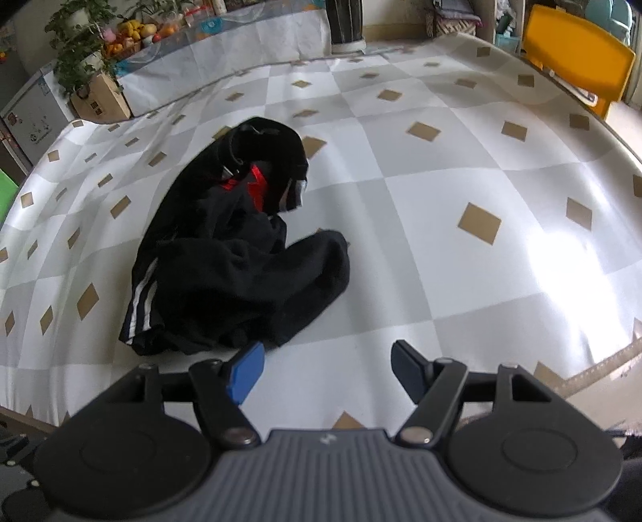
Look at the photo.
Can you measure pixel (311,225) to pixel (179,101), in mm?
about 813 mm
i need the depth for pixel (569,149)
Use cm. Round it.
about 34 cm
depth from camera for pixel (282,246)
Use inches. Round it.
about 12 in
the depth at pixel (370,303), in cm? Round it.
about 26 cm
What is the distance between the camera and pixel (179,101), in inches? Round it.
about 30 in
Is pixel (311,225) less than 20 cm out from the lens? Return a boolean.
false
